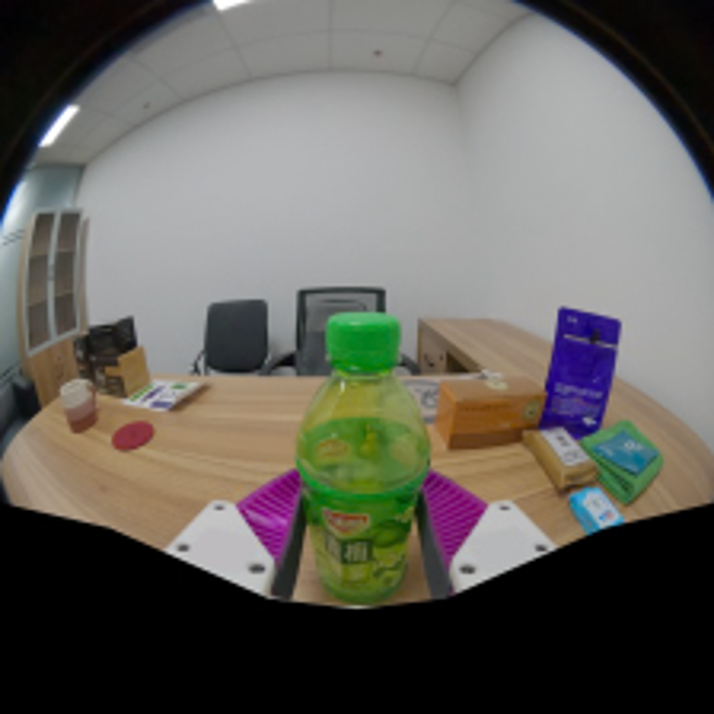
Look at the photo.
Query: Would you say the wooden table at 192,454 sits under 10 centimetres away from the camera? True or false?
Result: false
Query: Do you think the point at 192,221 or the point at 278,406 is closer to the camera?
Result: the point at 278,406
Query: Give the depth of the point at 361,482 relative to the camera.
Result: 9.4 centimetres
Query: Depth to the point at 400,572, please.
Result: 13.0 centimetres
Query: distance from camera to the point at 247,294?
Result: 156.9 centimetres
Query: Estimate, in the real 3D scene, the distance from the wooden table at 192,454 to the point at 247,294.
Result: 143.1 centimetres
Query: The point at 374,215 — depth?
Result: 145.9 centimetres
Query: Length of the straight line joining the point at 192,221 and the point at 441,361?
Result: 168.4 centimetres
